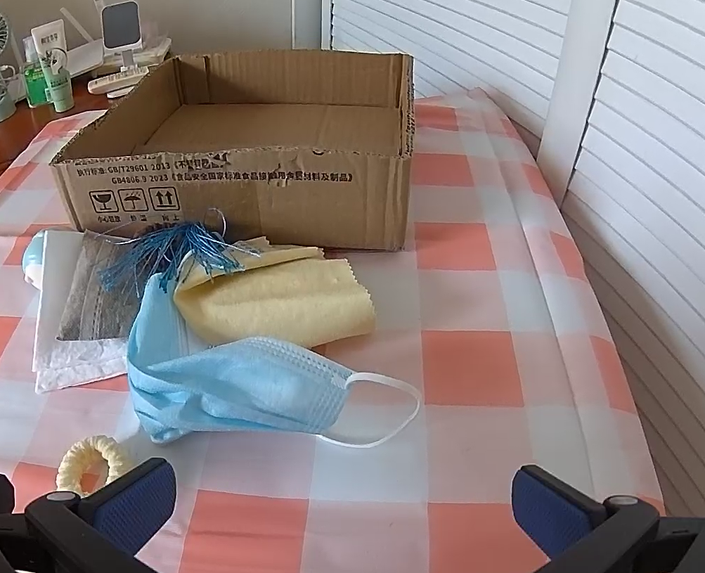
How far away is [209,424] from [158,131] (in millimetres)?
372

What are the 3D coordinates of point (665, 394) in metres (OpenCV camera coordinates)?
(0.284, 0.091, 0.409)

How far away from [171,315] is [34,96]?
0.743 m

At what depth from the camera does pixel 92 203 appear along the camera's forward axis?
0.346 metres

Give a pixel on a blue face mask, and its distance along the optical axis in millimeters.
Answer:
(237,387), 226 millimeters

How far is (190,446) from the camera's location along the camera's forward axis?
254 millimetres

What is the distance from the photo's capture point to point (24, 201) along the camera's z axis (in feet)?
1.428

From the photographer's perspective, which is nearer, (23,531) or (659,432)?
(23,531)

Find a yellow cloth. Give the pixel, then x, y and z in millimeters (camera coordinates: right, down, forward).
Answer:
(280,303), at (-39, 9, 282)

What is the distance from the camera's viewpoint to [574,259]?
379 millimetres

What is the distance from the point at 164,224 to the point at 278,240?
8.0 cm

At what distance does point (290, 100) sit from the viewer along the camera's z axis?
53.9 centimetres

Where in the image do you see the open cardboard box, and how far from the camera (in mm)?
(259, 194), 338 mm

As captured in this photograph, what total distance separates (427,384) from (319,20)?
101.6cm

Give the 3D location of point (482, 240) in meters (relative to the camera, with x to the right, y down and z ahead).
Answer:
(0.096, -0.036, 0.384)

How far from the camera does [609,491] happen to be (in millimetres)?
234

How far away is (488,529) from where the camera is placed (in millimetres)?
221

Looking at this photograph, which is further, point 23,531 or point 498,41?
point 498,41

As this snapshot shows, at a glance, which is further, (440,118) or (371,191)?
(440,118)

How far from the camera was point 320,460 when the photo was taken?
0.822 feet
